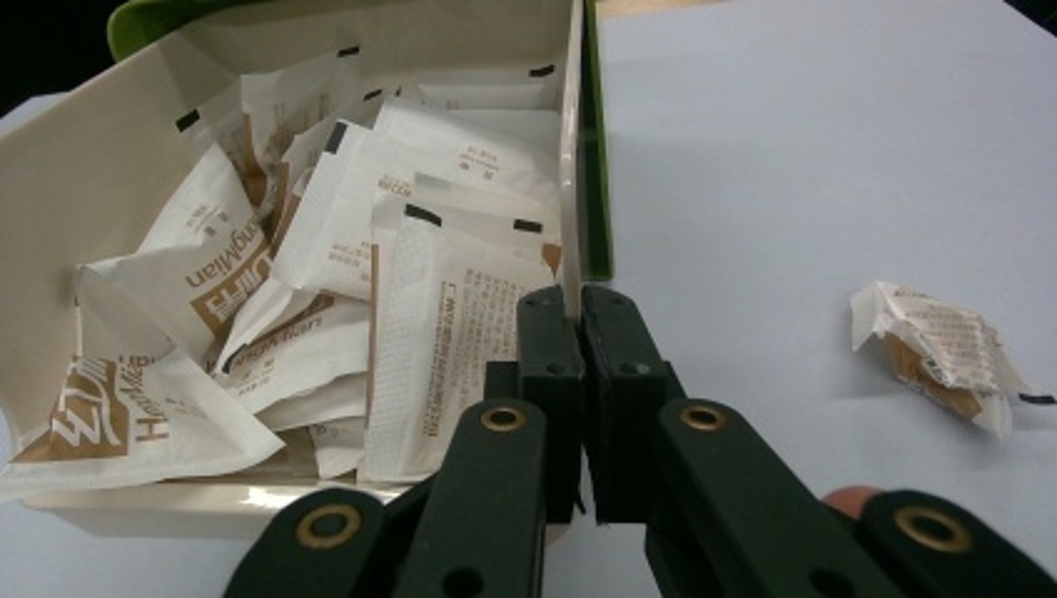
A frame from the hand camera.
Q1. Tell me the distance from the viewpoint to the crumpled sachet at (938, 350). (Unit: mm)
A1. About 165 millimeters from the camera.

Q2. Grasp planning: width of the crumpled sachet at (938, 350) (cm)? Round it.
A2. Best guess: 3 centimeters.

